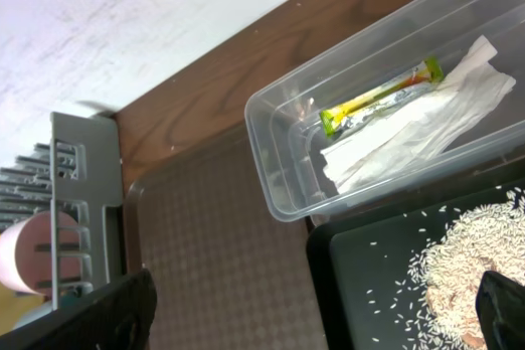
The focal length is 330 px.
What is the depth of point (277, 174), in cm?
31.3
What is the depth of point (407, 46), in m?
0.340
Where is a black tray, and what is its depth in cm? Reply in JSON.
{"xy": [356, 267], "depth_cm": 35.3}
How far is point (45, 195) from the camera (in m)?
0.528
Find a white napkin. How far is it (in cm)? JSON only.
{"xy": [405, 137], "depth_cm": 34.0}
